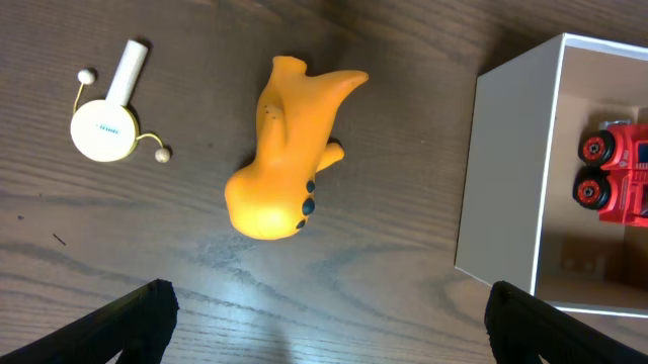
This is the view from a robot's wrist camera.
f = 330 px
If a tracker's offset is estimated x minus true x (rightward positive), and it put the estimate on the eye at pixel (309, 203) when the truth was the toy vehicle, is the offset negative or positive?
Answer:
negative
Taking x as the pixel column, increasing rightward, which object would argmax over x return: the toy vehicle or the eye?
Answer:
the toy vehicle
